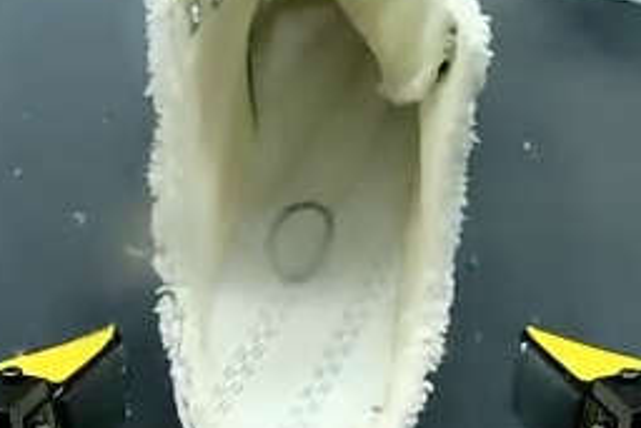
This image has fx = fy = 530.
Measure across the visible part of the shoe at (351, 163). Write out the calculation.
Physical size ≈ 7.9 cm
Edge pixels: (150, 169), (466, 161)
Size in the image = √((466 − 150)² + (169 − 161)²) = 316 px
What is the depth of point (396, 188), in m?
0.20
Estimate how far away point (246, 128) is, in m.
0.20
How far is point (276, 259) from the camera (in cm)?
18.0
